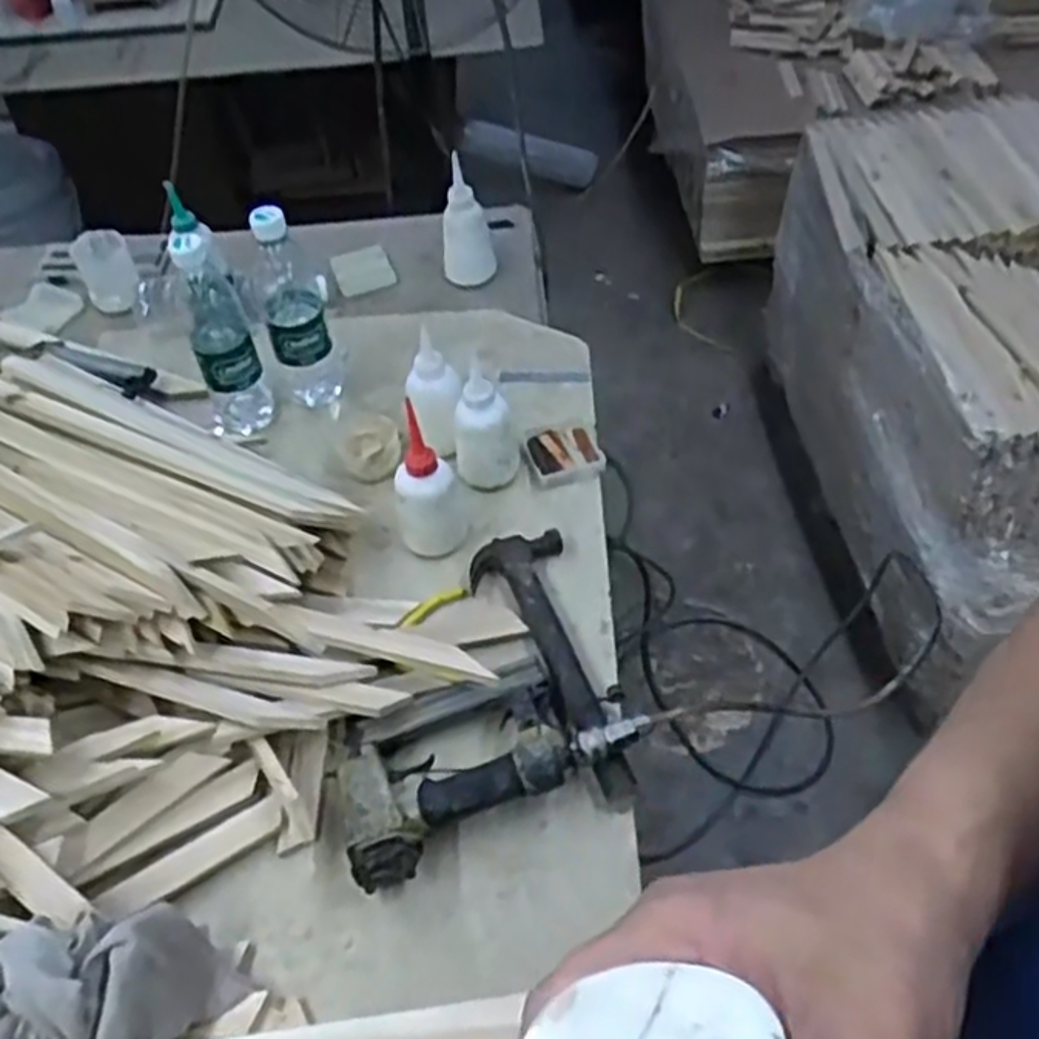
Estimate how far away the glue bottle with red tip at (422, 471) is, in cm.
90.0
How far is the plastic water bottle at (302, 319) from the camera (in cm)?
101.7
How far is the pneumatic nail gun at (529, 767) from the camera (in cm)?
77.2
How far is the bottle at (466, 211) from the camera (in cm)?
118.5
